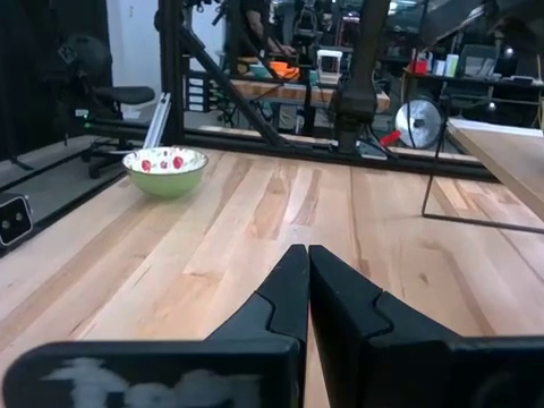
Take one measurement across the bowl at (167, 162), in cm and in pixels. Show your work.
Actual size ≈ 9.9 cm
Opposite edges: (128, 172), (202, 172)
Apparent size = 202 - 128 = 74 px
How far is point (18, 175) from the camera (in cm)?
249.3
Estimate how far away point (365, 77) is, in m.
0.66
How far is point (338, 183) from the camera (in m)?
0.66
